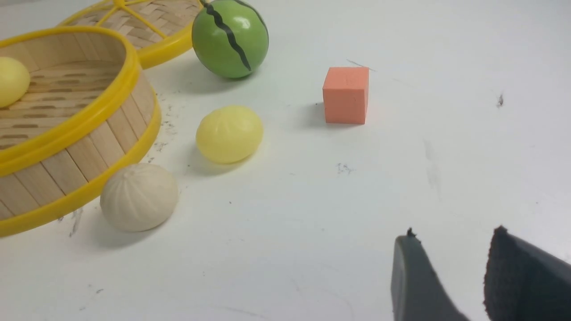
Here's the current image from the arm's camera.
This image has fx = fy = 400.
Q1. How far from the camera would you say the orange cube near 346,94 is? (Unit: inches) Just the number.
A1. 12.5

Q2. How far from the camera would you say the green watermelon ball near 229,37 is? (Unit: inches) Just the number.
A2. 14.4

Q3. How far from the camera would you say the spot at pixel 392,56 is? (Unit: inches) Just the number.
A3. 16.0

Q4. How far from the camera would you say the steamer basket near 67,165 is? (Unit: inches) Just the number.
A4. 11.7

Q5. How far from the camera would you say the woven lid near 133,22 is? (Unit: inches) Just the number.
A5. 19.2

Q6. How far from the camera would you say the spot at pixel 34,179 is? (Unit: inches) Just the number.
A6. 11.3

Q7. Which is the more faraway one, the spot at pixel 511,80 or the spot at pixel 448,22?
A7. spot at pixel 448,22

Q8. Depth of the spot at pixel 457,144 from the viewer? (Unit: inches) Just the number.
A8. 11.9

